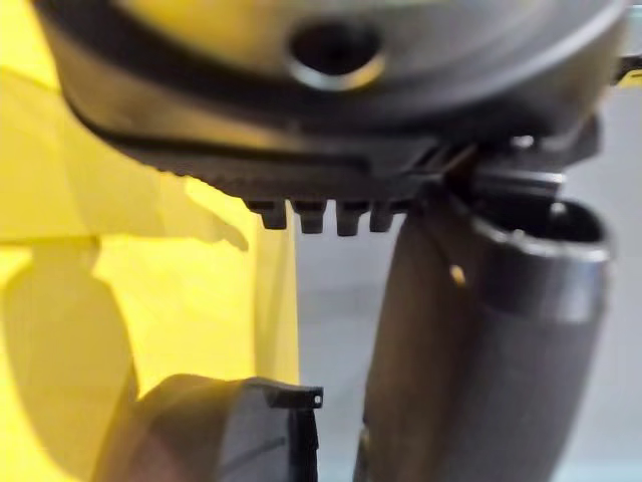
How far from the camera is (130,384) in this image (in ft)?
0.384

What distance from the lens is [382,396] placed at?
0.066m

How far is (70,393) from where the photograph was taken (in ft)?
0.296

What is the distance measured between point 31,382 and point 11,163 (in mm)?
61

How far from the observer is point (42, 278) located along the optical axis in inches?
3.49

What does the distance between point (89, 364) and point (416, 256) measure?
0.113m

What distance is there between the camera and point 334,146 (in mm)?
48

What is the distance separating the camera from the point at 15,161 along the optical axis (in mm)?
84

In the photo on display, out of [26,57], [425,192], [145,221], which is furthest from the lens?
[145,221]

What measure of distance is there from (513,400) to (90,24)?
0.076 m

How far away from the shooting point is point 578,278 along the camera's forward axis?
0.039 meters

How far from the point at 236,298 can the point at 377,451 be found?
17.6cm

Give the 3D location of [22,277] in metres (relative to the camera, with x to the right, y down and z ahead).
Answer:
(-0.087, 0.006, 0.083)

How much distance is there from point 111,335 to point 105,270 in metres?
0.024

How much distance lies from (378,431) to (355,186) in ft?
0.177

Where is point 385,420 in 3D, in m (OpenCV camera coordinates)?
(0.011, 0.035, 0.064)

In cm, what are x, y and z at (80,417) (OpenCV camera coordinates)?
(-7.9, 5.0, 9.3)

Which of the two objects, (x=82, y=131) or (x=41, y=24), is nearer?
(x=41, y=24)

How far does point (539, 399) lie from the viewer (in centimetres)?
4.3

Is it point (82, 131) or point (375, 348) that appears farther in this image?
point (82, 131)

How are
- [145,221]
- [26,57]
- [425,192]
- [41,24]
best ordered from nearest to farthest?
[41,24] < [425,192] < [26,57] < [145,221]

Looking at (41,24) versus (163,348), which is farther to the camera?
(163,348)

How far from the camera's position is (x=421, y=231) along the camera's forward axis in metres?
0.062
